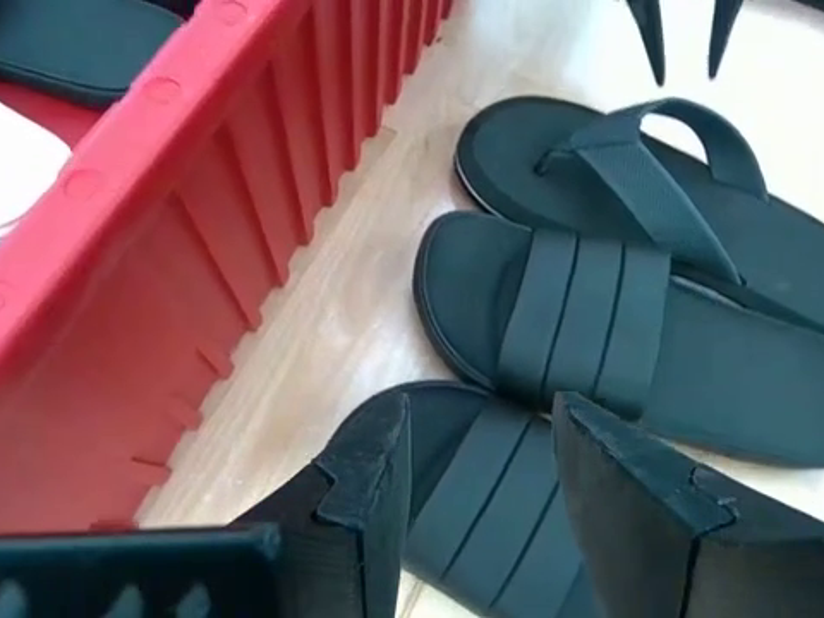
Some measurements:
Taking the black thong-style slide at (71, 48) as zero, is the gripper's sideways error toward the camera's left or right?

right

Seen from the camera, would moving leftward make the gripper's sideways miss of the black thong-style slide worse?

no

